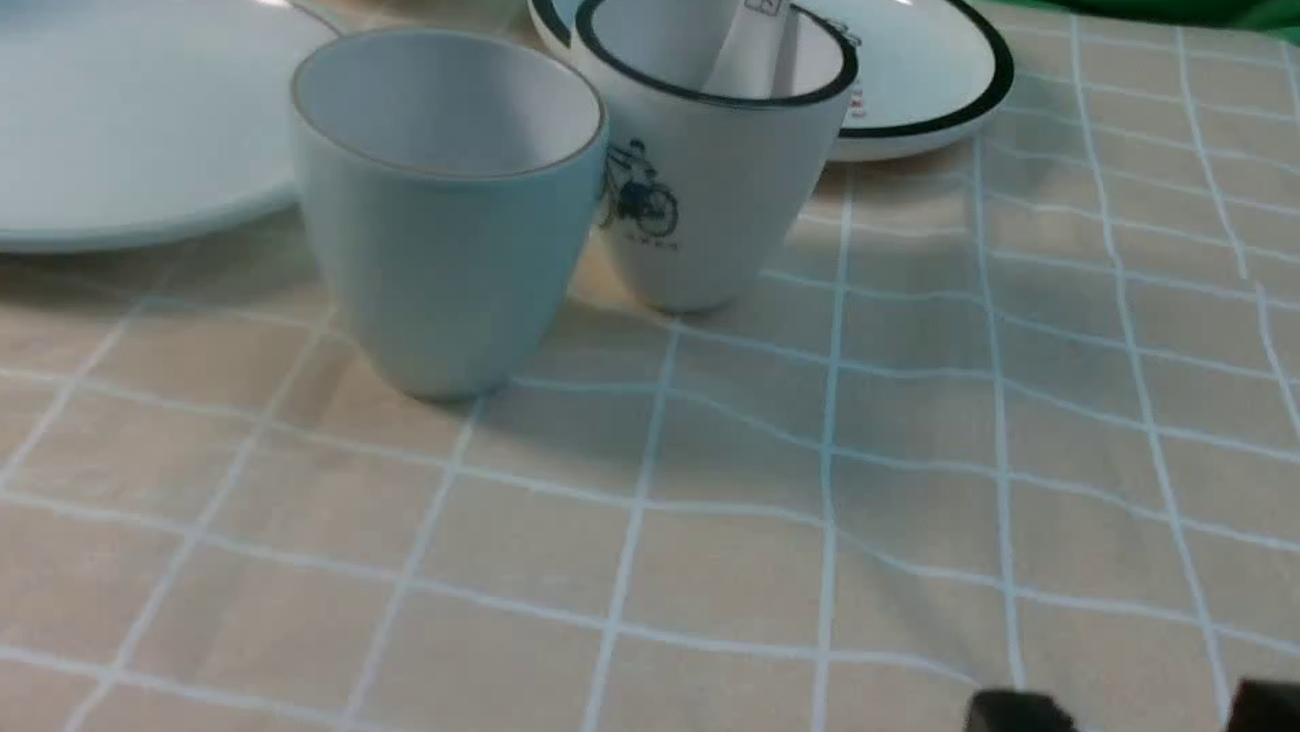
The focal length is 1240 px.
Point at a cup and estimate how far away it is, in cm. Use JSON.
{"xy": [447, 200], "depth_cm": 27.2}
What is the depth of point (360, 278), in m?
0.295
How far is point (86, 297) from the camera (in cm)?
33.6
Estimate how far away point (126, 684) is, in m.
0.252
